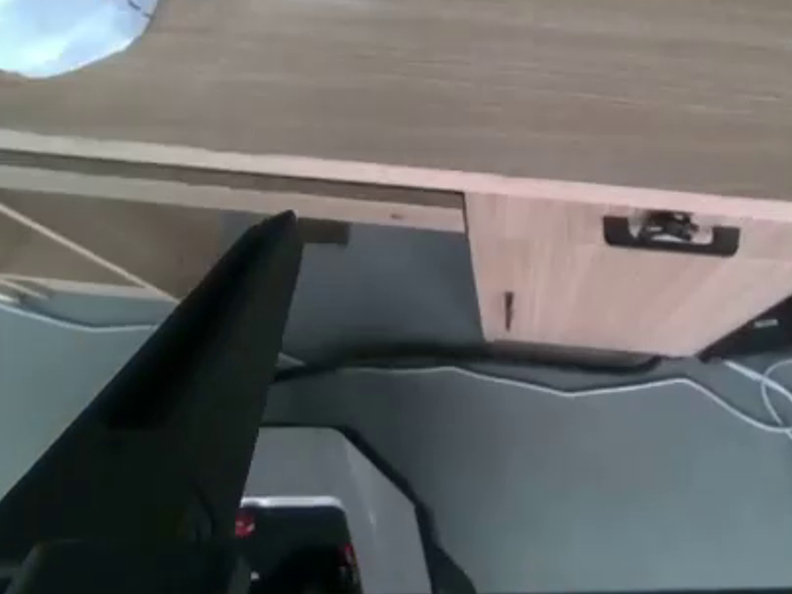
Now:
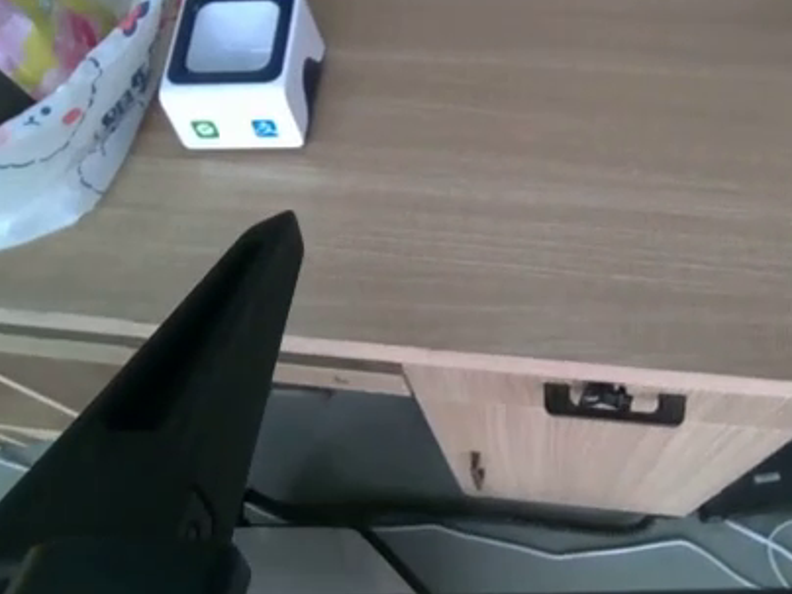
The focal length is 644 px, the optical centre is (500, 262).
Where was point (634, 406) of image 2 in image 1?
[695, 237]
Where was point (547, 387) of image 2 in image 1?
[607, 220]
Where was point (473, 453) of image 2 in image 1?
[508, 294]
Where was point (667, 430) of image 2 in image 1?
[714, 263]
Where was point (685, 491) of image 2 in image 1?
[701, 329]
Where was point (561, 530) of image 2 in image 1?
[572, 370]
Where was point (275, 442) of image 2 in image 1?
[295, 292]
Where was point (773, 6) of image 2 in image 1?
out of view
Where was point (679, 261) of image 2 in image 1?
[749, 93]
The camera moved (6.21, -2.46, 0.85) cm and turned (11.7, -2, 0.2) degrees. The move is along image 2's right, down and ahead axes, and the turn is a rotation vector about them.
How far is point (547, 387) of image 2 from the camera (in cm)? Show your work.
In image 1: (607, 220)
Lens distortion: small
With the camera's turn undone = (607, 220) rotated by (-11.7, 2, -0.2) degrees = (631, 352)
Disparity in x = 631 - 547 = 84 px
Pixels from centre = 631 - 500 = 131 px
Depth = (focal length × move right - pixels from centre × move ahead) / disparity = (644 × 6.21 - 131 × 0.85) / 84 = (3999.24 - 111.35) / 84 = 3887.89 / 84 = 46.3 cm
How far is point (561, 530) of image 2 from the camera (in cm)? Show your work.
In image 1: (572, 370)
Lens distortion: small
With the camera's turn undone = (572, 370) rotated by (-11.7, 2, -0.2) degrees = (600, 513)
Disparity in x = 600 - 561 = 39 px
Pixels from centre = 600 - 500 = 100 px
Depth = (focal length × move right - pixels from centre × move ahead) / disparity = (644 × 6.21 - 100 × 0.85) / 39 = (3999.24 - 85) / 39 = 3914.24 / 39 = 100.4 cm
